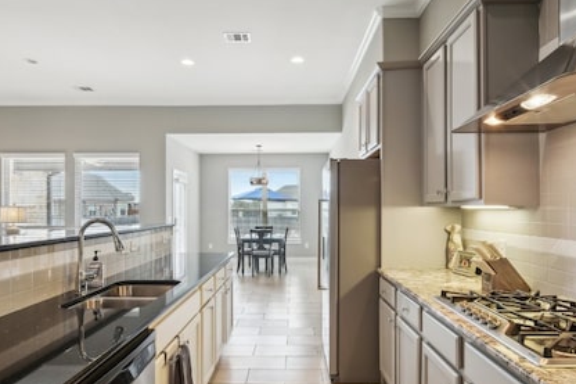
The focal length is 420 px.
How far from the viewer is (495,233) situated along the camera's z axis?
2.68 meters

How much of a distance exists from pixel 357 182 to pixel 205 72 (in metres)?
3.05

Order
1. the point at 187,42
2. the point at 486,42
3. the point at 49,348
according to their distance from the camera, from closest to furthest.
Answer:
the point at 49,348, the point at 486,42, the point at 187,42

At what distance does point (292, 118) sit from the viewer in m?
6.90

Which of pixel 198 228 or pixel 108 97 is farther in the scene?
pixel 198 228

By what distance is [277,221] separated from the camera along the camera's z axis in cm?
1025

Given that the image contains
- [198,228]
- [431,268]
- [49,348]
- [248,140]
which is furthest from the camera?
[198,228]

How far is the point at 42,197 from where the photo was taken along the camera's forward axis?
6921mm

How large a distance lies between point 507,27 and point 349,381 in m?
2.55

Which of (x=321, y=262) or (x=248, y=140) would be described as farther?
(x=248, y=140)

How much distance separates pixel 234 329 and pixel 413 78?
3.09 meters

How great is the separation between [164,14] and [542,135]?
320 centimetres

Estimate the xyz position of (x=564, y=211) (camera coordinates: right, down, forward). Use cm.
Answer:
(130, 9, 201)

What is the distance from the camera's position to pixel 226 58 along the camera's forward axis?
4979 millimetres

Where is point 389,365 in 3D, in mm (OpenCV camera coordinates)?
(682, 1164, 2801)

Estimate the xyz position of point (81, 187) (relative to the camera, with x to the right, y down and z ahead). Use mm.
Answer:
(-3365, -58, 6886)

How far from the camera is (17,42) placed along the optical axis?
14.8 ft

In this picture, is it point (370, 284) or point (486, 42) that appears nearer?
point (486, 42)

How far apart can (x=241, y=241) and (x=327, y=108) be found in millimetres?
3277

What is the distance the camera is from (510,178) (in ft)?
7.21

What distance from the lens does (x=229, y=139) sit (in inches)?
296

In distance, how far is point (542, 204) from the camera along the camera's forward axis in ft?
7.17

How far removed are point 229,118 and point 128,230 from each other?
412 centimetres
